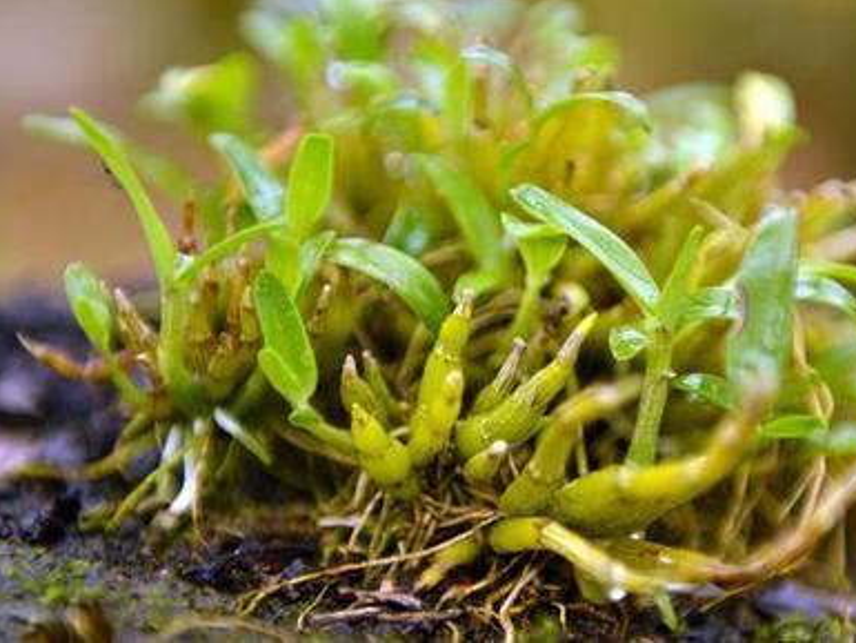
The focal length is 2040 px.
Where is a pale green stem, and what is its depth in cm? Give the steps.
Pixel: (652, 399)
Edge pixels: (641, 463), (663, 325)
Apparent span = √((663 - 641)² + (463 - 325)²) = 140 px
Real span ≈ 1.3 cm
Depth = focal length × real span / apparent span = 2040 × 1.3 / 140 = 18.9 cm
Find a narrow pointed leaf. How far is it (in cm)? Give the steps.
Pixel: (765, 303)
Edge pixels: (743, 392), (781, 208)
Apparent span = √((781 - 743)² + (392 - 208)²) = 188 px
Real span ≈ 1.6 cm
Depth = focal length × real span / apparent span = 2040 × 1.6 / 188 = 17.4 cm
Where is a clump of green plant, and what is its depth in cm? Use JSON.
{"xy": [510, 303], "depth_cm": 20.3}
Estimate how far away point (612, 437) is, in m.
0.201
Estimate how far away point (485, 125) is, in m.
0.213
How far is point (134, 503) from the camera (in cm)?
19.4
